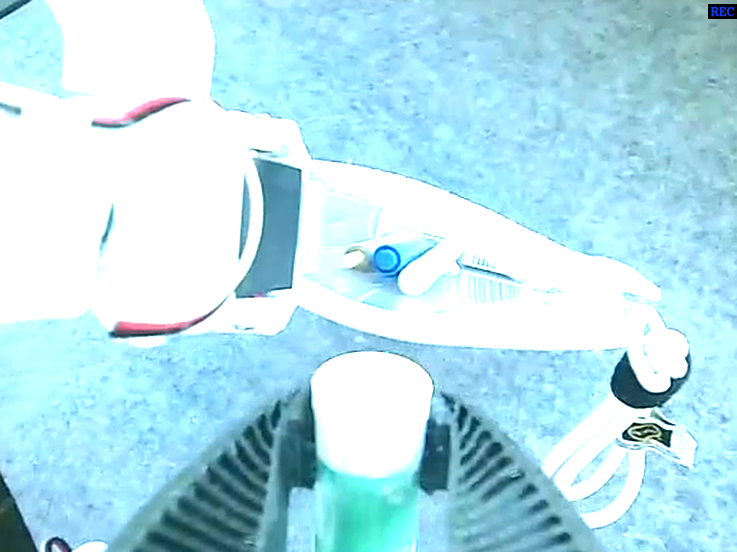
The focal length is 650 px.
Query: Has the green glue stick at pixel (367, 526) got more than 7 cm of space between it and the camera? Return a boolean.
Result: true
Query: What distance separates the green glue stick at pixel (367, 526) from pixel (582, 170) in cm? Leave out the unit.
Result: 32.4
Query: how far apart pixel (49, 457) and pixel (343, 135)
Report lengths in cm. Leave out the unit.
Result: 26.4
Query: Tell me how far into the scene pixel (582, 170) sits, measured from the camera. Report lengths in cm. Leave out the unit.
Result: 39.4
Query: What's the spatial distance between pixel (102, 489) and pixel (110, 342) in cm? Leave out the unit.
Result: 8.7
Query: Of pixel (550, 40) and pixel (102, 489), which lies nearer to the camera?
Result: pixel (102, 489)
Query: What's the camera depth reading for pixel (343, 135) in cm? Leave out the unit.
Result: 43.7
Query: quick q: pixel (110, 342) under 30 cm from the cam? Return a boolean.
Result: false
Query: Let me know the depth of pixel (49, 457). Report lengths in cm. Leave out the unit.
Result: 38.3
